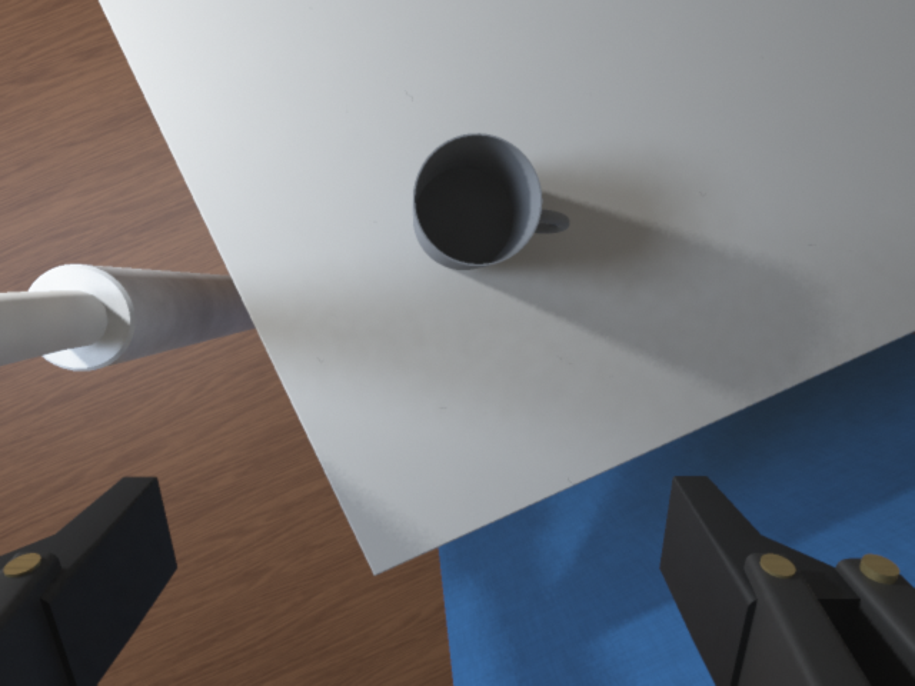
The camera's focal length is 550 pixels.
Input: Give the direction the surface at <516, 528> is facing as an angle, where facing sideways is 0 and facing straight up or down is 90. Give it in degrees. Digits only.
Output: 0
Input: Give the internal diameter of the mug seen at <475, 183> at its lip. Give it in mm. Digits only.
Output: 90
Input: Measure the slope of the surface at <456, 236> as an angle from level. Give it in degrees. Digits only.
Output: 0
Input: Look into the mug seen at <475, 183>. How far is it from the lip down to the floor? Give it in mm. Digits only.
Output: 103
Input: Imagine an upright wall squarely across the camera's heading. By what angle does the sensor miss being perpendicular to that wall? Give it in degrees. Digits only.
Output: 7
